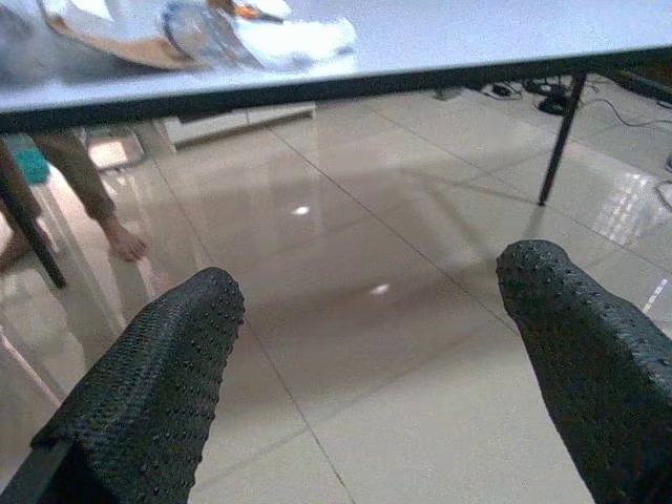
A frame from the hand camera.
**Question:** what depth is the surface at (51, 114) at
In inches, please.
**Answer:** 15 inches

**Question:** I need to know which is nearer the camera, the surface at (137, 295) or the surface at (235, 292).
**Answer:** The surface at (235, 292)

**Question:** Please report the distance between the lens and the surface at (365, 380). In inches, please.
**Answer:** 37 inches

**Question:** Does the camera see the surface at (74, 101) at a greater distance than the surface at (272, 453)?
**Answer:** No

